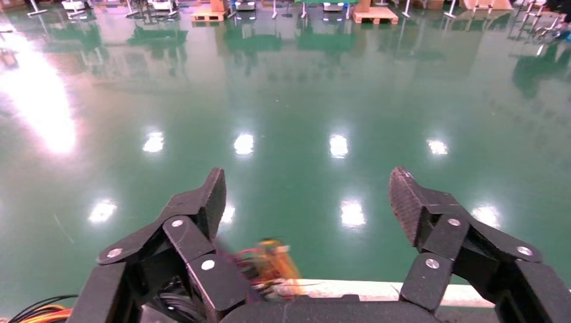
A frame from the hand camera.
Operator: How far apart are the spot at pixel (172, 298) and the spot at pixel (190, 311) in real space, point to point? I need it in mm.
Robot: 26 mm
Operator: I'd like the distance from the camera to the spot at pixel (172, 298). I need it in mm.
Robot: 300 mm
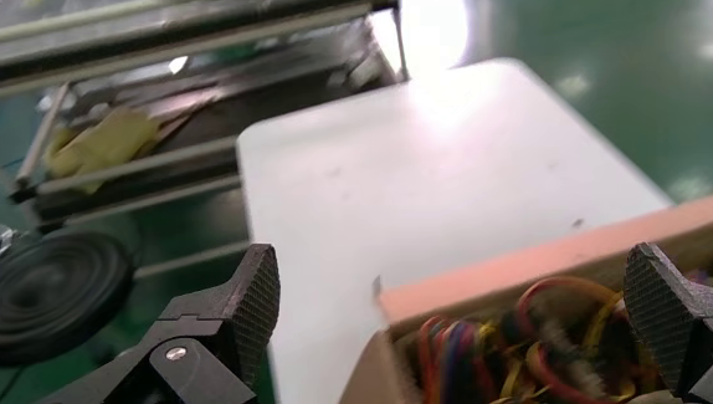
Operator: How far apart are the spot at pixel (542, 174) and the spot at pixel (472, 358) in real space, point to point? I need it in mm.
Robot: 564 mm
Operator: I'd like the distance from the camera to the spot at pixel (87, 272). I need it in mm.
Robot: 1101 mm
